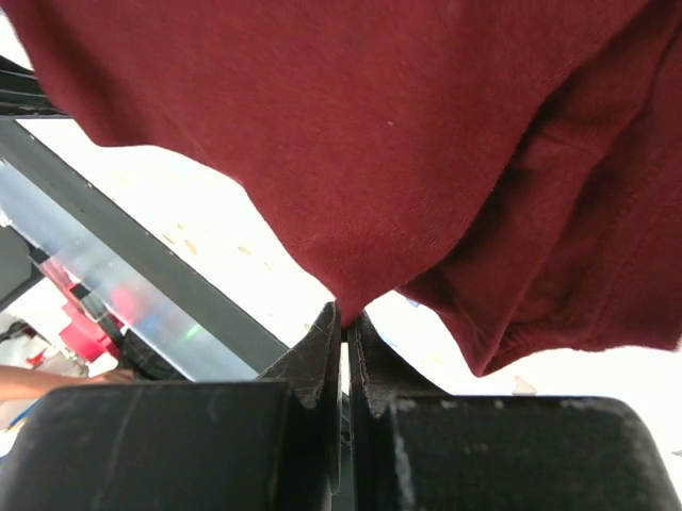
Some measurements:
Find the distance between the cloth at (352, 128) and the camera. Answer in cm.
~11 cm.
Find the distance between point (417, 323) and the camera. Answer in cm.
~19 cm.
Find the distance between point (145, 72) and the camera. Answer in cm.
~15 cm.
